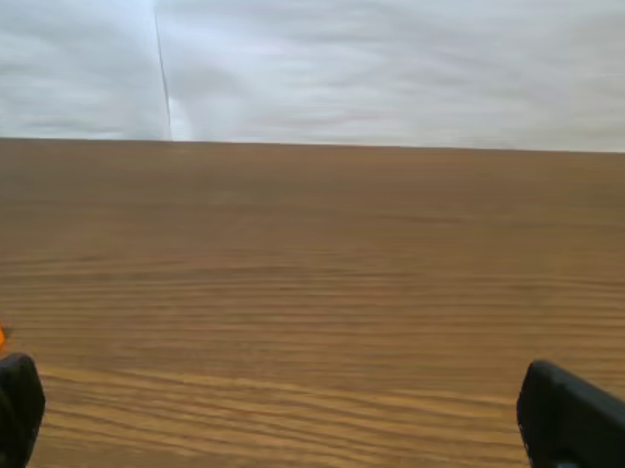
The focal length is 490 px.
- distance from camera to pixel (250,145): 63 centimetres
- pixel (112,280) camera distance: 40 centimetres
- farther from viewpoint pixel (113,363) vs pixel (312,160): Pixel (312,160)
- pixel (21,51) depth estimate: 60 centimetres
- direct distance pixel (396,20)–pixel (250,145): 23 centimetres
